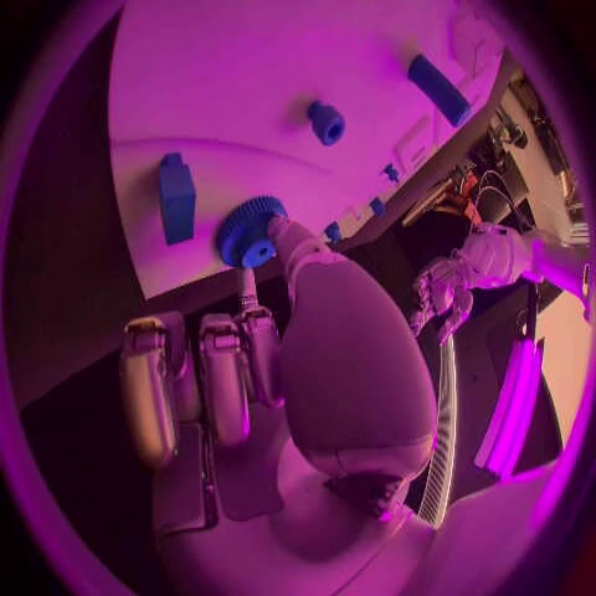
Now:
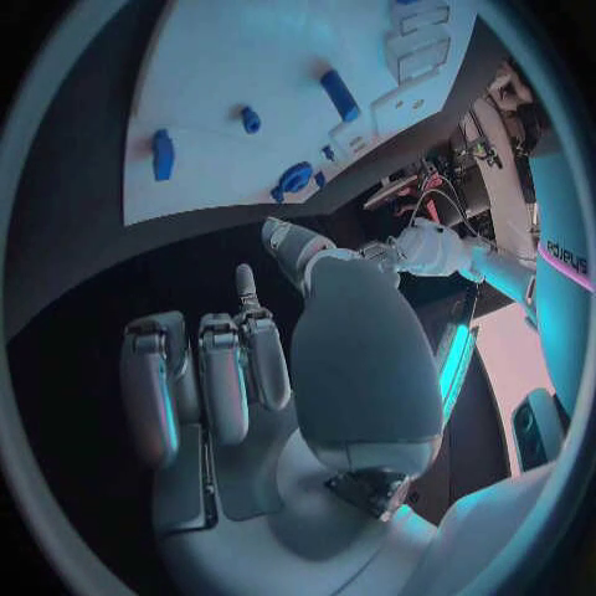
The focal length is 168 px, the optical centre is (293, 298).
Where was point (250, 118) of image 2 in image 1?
[328, 119]
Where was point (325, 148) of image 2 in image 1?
[387, 168]
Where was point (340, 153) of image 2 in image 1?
[401, 170]
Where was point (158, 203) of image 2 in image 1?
[188, 266]
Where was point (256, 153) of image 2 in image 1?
[316, 183]
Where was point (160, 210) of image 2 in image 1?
[193, 274]
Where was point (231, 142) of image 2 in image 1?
[287, 167]
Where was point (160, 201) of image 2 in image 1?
[191, 264]
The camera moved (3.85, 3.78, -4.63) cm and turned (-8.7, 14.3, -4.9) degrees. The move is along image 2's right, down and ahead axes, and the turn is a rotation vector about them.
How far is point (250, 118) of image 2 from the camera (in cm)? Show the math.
In image 1: (328, 119)
Lens distortion: too large to triangulate
Estimated depth ≈ 9.5 cm
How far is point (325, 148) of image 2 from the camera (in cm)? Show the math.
In image 1: (387, 168)
Lens distortion: too large to triangulate
Estimated depth ≈ 21.7 cm
